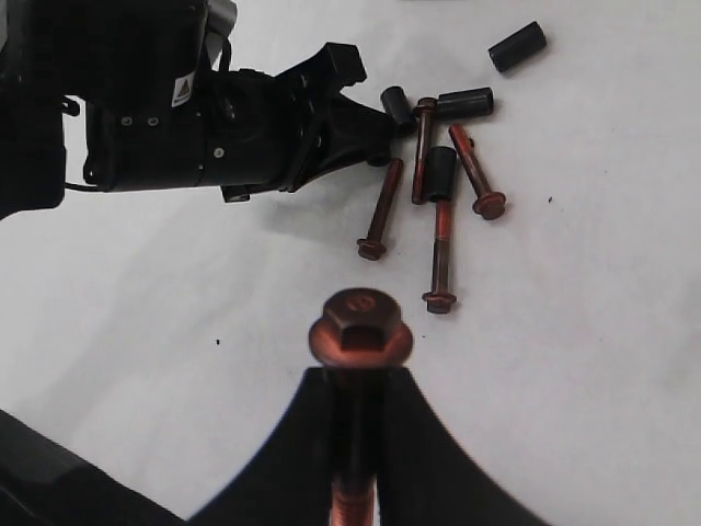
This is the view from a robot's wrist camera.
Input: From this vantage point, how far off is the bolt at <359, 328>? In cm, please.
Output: Approx. 9.5 centimetres
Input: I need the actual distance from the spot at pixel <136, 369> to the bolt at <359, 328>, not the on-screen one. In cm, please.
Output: Approx. 39.2 centimetres
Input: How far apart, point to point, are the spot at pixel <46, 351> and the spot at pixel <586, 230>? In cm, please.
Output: Approx. 46.2 centimetres
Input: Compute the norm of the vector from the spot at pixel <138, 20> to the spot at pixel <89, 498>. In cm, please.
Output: Approx. 36.6 centimetres
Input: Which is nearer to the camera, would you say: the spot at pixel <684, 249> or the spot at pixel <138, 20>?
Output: The spot at pixel <138, 20>
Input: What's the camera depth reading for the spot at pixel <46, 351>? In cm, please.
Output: Approx. 49.1 centimetres
